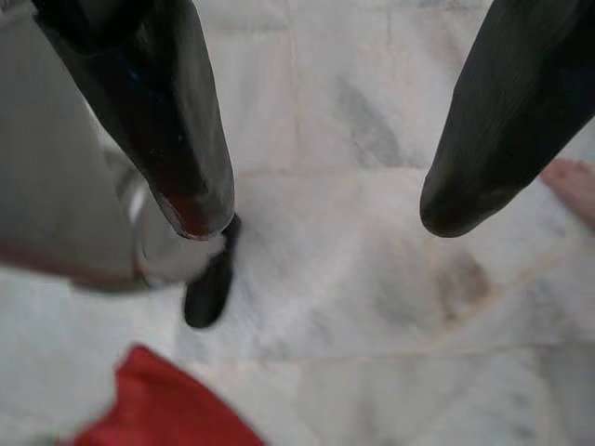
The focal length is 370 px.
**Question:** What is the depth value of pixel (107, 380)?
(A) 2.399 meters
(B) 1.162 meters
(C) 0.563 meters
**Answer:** (C) 0.563 meters

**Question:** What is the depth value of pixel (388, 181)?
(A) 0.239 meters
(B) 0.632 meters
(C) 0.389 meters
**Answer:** (B) 0.632 meters

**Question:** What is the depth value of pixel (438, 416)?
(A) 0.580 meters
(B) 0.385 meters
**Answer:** (A) 0.580 meters

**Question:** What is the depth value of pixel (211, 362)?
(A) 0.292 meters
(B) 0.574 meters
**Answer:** (B) 0.574 meters

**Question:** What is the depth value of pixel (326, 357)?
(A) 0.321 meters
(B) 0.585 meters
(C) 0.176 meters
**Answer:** (B) 0.585 meters

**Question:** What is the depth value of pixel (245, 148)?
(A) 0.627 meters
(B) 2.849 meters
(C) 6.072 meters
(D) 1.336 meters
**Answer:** (A) 0.627 meters

